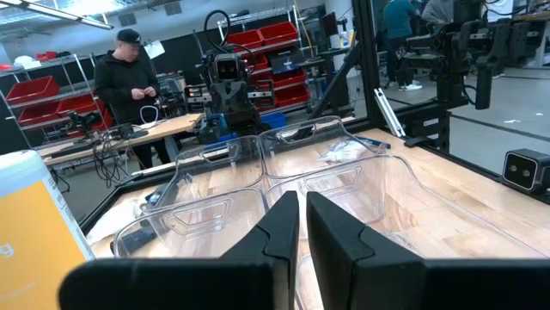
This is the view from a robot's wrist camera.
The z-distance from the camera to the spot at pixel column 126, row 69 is 8 feet.
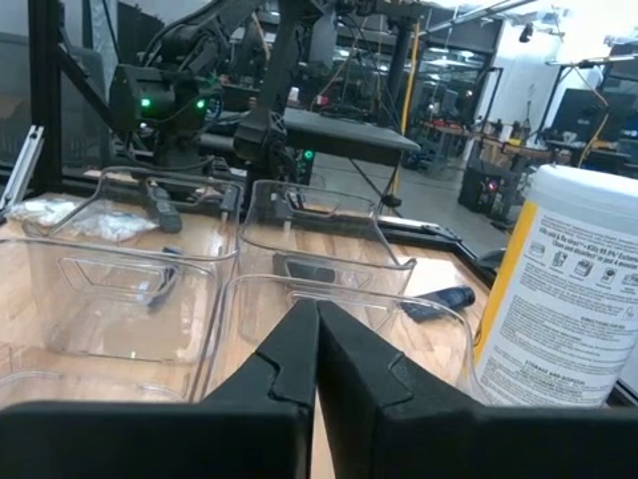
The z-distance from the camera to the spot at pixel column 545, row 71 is 17 feet.
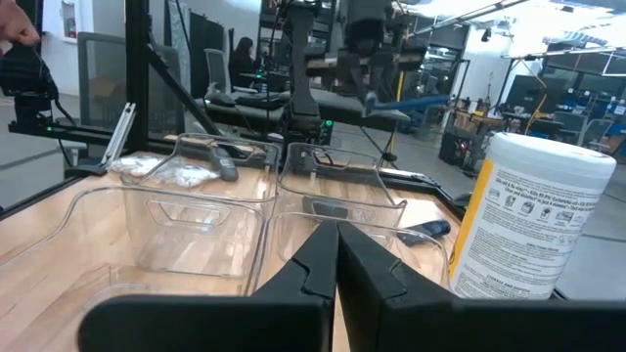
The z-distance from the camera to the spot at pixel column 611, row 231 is 12 feet.
